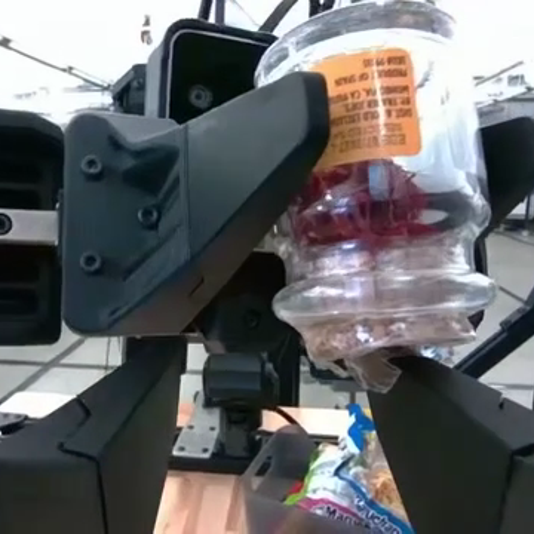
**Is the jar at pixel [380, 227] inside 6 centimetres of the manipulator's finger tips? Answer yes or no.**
Yes

